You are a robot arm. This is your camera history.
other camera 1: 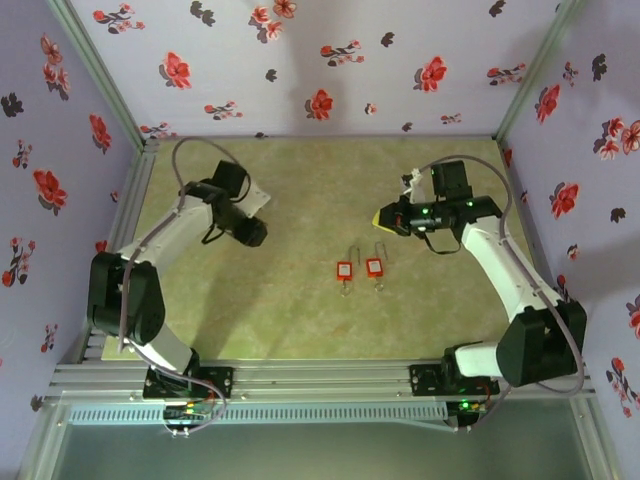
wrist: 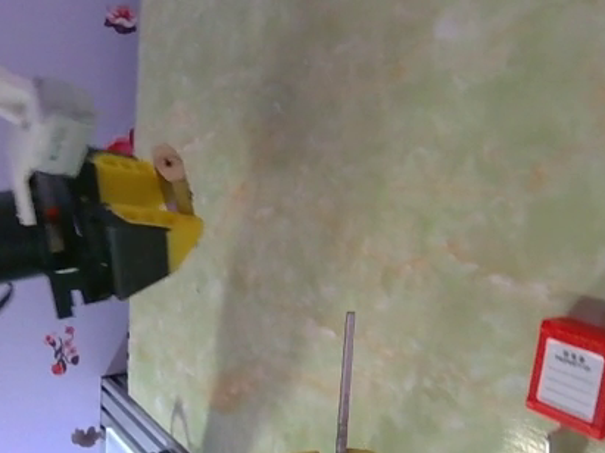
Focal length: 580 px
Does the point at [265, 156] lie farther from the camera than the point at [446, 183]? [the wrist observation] Yes
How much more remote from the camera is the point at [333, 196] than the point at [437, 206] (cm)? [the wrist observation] Roughly 7.7 cm
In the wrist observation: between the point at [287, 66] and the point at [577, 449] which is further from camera The point at [287, 66]
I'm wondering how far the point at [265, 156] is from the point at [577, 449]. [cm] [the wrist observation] Roughly 32.0 cm
